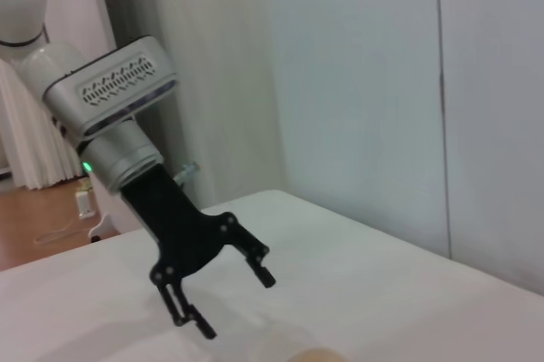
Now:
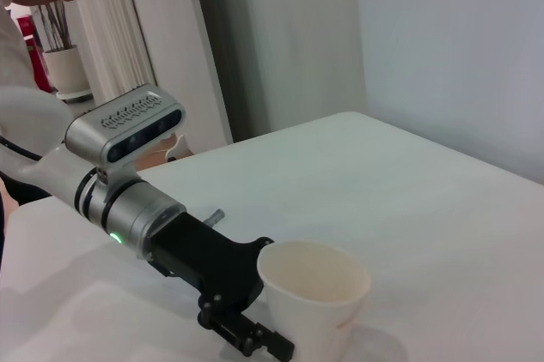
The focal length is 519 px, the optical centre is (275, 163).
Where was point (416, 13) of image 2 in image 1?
[329, 102]
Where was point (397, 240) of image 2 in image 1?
[316, 317]
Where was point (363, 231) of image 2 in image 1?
[284, 309]
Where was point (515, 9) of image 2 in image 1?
[411, 102]
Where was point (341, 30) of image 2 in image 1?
[265, 113]
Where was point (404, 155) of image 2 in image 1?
[324, 232]
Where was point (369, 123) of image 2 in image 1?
[292, 201]
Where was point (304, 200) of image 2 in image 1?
[228, 279]
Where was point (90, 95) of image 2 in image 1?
[9, 173]
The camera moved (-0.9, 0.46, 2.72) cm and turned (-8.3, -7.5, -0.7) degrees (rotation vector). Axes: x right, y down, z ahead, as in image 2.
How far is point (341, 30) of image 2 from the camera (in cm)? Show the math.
Match in image 1: (265, 113)
Lens distortion: small
Corrected for the turn = (265, 113) rotated by (8.3, 7.5, 0.7) degrees = (335, 35)
Shift in x = 335 - 341 = -6 px, too small to triangulate
Depth by eye ≈ 114.9 cm
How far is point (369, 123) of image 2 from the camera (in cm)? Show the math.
Match in image 1: (292, 201)
Lens distortion: small
Corrected for the turn = (292, 201) rotated by (8.3, 7.5, 0.7) degrees = (361, 126)
Shift in x = 361 - 369 = -8 px, too small to triangulate
Depth by eye ≈ 88.9 cm
